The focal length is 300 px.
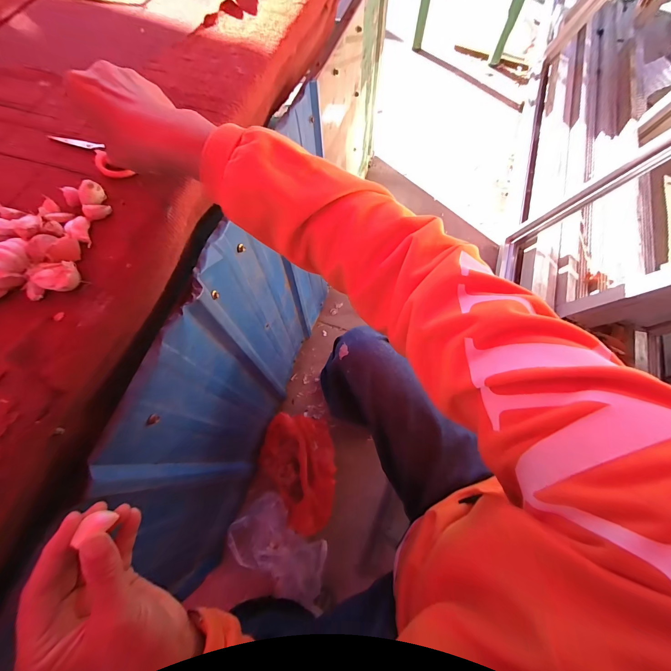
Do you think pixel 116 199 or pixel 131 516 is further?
pixel 116 199

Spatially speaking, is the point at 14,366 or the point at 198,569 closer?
the point at 14,366

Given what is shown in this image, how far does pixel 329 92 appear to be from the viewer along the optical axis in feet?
2.04

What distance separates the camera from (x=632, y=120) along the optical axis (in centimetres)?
131.5

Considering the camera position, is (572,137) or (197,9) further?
(572,137)

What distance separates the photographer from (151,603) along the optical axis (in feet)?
0.76

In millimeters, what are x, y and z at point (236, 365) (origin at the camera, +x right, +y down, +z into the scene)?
(-182, 55, 549)

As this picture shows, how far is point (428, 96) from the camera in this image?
156.0 cm

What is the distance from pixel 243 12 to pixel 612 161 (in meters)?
1.52

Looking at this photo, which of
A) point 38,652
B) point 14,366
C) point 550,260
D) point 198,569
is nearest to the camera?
point 38,652

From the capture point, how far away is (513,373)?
0.17 m

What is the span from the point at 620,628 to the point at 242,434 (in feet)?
2.18

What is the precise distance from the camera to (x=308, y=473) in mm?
791

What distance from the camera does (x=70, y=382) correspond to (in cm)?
25.8

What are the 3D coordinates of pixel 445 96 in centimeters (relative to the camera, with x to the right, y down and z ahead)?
(58.2, -126.1, 157.1)

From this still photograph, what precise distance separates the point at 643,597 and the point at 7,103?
2.292 feet

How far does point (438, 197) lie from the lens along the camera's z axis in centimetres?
136.8

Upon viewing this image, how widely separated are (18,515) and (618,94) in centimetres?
238.9

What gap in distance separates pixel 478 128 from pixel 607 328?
110.0 centimetres

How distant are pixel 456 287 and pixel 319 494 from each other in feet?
2.42

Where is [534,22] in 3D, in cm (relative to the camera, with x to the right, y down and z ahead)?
(115.5, -181.6, 173.1)

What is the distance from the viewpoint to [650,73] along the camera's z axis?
152.5 centimetres

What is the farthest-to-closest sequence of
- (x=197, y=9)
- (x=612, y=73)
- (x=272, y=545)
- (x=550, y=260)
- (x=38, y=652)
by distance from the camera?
(x=612, y=73), (x=550, y=260), (x=272, y=545), (x=197, y=9), (x=38, y=652)
